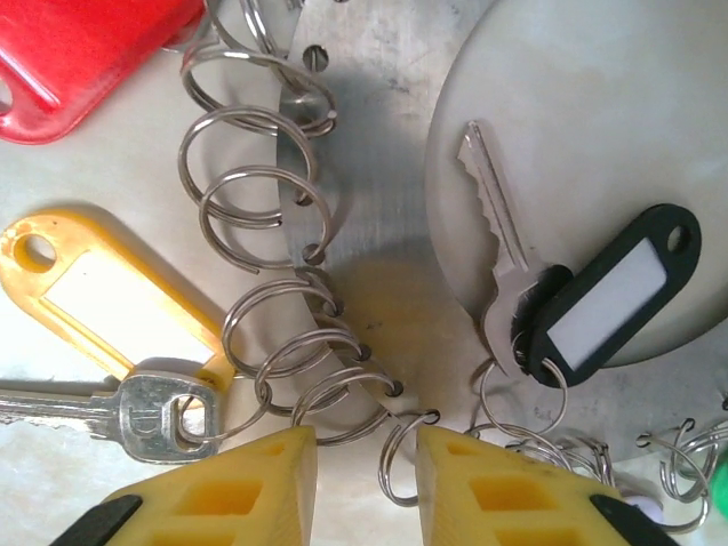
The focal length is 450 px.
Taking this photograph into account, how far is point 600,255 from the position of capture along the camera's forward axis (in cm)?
9.6

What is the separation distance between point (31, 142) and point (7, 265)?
0.076ft

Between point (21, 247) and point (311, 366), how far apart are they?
0.059 m

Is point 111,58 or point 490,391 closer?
point 111,58

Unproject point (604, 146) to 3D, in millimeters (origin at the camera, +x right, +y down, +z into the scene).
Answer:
(49, -26, 91)

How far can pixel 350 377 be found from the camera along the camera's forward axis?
0.323ft

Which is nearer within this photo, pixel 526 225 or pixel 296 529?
pixel 296 529

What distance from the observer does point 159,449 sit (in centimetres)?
9.7

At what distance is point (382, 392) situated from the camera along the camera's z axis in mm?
101

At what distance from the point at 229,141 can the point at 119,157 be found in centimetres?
1.9

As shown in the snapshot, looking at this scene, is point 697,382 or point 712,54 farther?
point 697,382

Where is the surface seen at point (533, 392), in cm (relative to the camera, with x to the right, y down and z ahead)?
(4.1, 2.9, 10.7)

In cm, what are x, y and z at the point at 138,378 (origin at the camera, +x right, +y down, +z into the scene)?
(-4.6, 2.2, 9.1)

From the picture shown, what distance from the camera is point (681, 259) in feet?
0.320

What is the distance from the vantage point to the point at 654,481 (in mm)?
122

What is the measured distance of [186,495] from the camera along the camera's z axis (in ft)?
0.213

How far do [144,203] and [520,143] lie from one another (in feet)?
0.238

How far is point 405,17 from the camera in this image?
79mm

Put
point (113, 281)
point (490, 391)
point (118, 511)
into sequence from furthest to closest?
point (490, 391) > point (113, 281) > point (118, 511)

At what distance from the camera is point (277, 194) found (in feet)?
0.280

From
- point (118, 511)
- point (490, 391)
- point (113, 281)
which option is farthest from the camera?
point (490, 391)

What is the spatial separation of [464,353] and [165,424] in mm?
67

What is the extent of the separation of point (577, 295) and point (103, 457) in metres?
0.108
